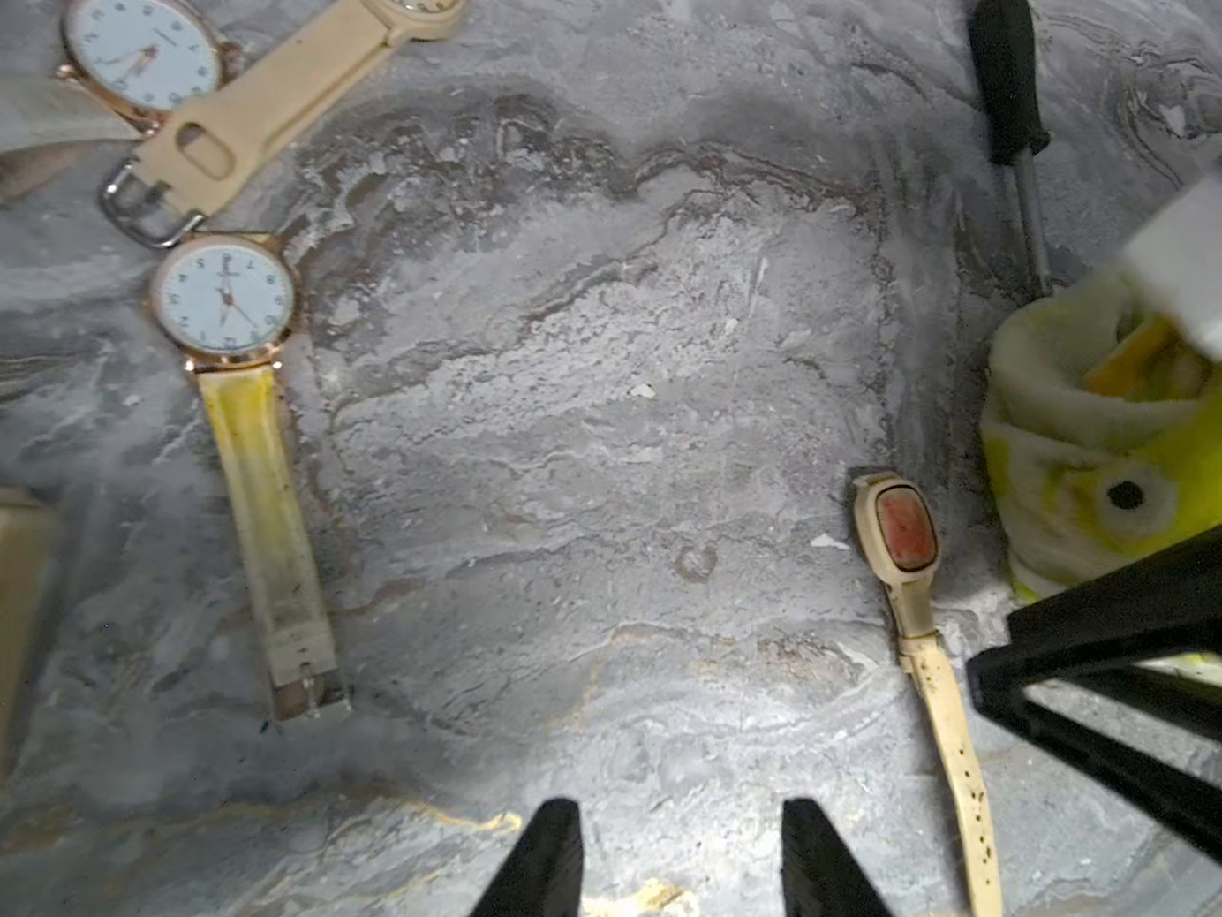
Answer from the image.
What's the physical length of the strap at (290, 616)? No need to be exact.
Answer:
I'd guess 8cm.
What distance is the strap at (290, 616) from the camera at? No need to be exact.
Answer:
I'd say 14cm.
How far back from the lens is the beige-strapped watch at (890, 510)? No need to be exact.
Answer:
Maybe 21cm.
